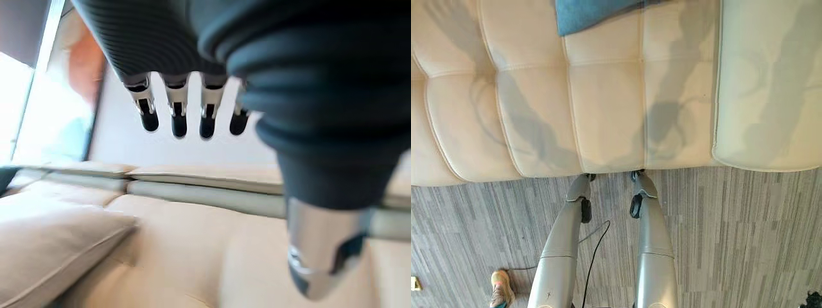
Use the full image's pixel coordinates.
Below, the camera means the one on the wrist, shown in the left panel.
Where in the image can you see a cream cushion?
(51,236)

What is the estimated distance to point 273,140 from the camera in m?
0.067

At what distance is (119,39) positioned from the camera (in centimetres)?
8.3

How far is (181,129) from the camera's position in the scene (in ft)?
0.664

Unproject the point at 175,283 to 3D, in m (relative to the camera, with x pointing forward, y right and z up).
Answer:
(0.371, -0.062, -0.218)

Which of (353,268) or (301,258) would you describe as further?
(353,268)

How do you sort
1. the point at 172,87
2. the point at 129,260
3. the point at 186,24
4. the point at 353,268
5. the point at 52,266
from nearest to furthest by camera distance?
1. the point at 186,24
2. the point at 172,87
3. the point at 353,268
4. the point at 52,266
5. the point at 129,260

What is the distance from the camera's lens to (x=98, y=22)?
7.6cm

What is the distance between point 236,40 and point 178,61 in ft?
0.148

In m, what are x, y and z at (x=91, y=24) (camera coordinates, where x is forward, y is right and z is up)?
(0.078, -0.046, 0.055)

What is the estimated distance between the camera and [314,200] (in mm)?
68

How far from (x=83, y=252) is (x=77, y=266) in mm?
24

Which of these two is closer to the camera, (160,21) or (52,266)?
(160,21)

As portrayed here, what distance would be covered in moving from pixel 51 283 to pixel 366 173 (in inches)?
18.00

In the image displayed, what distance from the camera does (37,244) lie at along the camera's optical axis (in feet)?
1.140

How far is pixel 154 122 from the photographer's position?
177 millimetres

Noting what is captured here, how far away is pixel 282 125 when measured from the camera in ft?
0.206

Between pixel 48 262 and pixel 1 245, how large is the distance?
0.075 meters
